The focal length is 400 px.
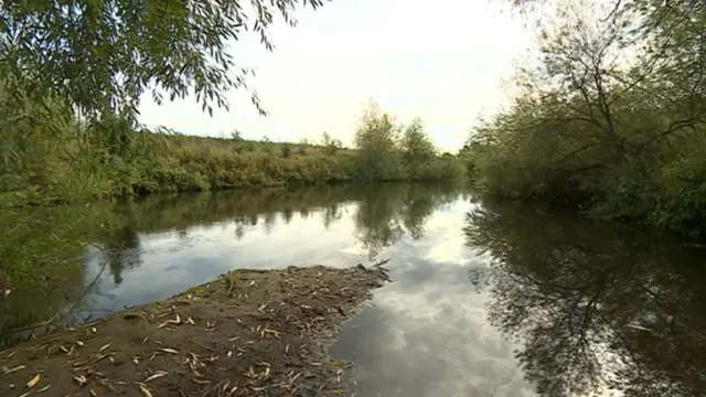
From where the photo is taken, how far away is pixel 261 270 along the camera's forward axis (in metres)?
6.64

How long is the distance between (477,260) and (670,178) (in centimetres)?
547

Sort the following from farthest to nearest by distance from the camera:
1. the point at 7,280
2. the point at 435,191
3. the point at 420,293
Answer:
the point at 435,191 > the point at 420,293 > the point at 7,280

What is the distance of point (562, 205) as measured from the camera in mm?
19656

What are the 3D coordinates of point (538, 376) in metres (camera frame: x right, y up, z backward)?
(1.75, -1.68, -3.77)

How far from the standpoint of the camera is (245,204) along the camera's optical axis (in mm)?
19828

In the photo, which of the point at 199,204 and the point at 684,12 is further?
the point at 199,204

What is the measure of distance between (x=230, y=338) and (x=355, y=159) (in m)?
37.3

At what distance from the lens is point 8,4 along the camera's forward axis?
7.38ft

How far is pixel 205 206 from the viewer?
60.3 feet

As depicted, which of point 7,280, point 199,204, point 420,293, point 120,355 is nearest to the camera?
point 120,355

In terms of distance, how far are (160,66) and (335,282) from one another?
4255 mm

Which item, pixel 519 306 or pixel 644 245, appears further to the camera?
pixel 644 245

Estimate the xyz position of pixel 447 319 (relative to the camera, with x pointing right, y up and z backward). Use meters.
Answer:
(1.25, -1.60, -5.30)

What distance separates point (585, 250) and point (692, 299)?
374cm

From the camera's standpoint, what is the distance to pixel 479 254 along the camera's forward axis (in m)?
9.56

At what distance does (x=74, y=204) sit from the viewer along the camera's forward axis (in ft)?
17.3

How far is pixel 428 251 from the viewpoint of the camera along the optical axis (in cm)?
955

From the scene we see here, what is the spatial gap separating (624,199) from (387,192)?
17532 mm

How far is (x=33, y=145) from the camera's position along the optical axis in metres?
2.96

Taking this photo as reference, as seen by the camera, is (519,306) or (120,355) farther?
(519,306)

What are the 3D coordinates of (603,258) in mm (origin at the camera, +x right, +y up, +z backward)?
(5466, -1310, -8703)

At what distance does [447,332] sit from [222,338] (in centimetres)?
261
